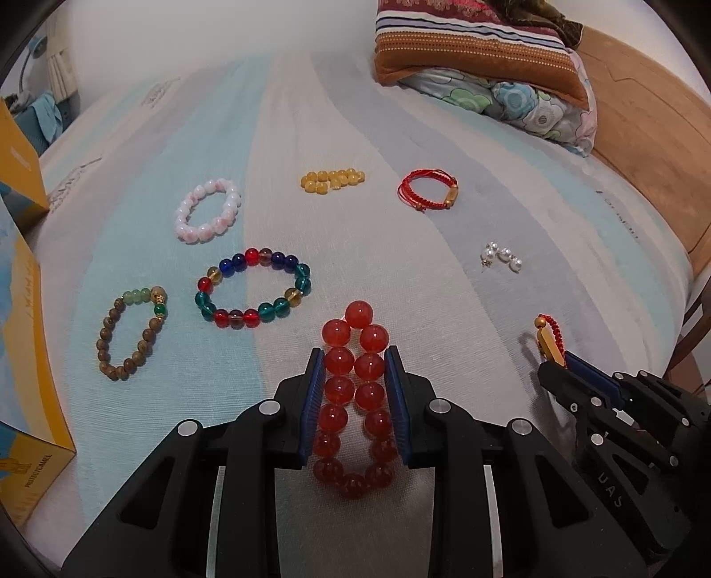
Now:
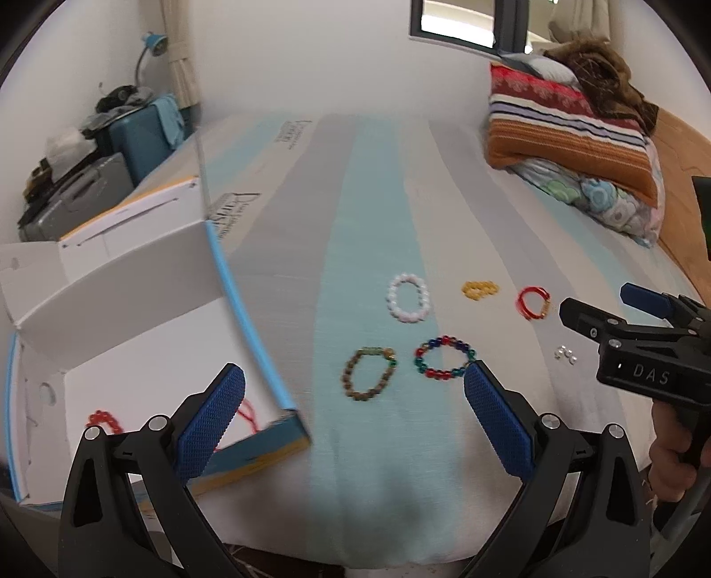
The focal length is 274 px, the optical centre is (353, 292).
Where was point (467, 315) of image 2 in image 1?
[303, 214]
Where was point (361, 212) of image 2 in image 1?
[192, 138]
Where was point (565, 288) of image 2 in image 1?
[481, 175]
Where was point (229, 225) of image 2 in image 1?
[63, 198]
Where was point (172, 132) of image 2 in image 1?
[49, 128]
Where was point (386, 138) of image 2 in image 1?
[256, 75]
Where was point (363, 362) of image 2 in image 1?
[126, 316]
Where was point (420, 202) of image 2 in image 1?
[272, 115]
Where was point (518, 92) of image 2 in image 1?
[409, 6]
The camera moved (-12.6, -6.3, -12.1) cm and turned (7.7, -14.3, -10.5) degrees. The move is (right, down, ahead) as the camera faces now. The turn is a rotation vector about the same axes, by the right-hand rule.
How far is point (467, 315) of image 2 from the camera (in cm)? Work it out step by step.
Same point in image 1: (303, 214)
Lens distortion: too large to triangulate
Depth by eye ≈ 33.3 cm
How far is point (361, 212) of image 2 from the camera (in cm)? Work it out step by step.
Same point in image 1: (192, 138)
Lens distortion: too large to triangulate
Depth by eye ≈ 50.1 cm
